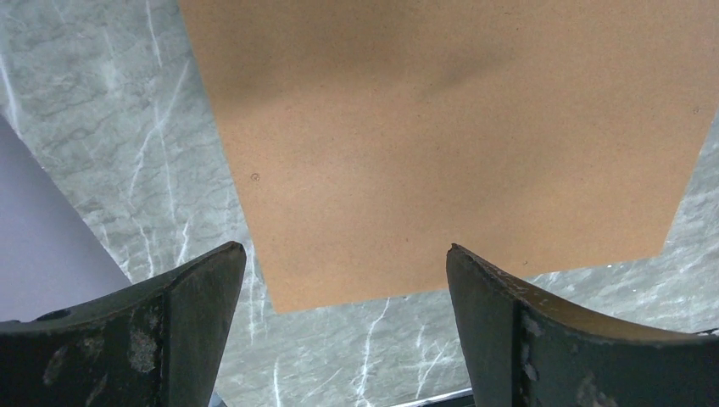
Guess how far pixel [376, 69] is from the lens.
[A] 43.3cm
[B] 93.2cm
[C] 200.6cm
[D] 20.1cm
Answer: [D] 20.1cm
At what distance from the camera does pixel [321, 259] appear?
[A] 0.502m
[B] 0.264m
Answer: [B] 0.264m
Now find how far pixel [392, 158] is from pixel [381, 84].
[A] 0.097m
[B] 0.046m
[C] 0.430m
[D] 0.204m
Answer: [B] 0.046m
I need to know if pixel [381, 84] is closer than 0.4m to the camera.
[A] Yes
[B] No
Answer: [A] Yes
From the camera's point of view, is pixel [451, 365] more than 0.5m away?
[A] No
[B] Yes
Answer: [A] No
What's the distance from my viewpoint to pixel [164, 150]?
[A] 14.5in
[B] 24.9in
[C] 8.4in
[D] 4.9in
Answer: [C] 8.4in
